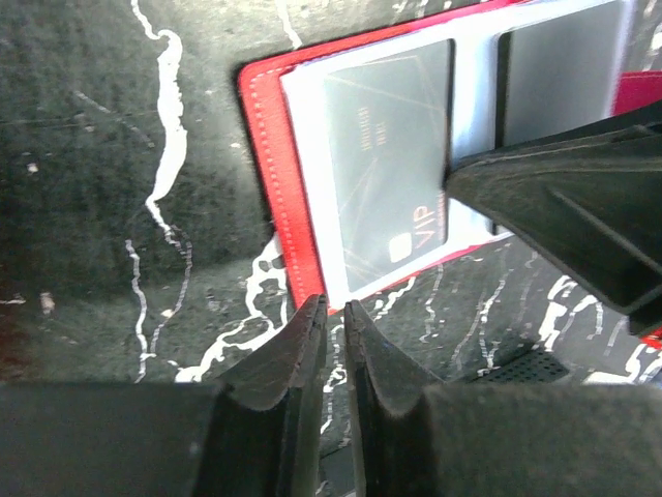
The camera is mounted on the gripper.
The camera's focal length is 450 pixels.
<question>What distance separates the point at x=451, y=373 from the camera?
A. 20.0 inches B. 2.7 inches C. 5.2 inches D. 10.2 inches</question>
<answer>D</answer>
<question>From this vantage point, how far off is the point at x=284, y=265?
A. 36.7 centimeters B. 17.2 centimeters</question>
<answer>B</answer>
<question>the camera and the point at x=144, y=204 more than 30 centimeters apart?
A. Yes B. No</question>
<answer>B</answer>
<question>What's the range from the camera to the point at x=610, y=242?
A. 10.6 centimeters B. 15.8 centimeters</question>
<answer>B</answer>
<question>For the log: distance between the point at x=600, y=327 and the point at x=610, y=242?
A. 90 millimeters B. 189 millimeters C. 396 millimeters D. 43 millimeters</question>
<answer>B</answer>
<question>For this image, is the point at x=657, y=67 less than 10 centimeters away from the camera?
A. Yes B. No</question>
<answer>B</answer>
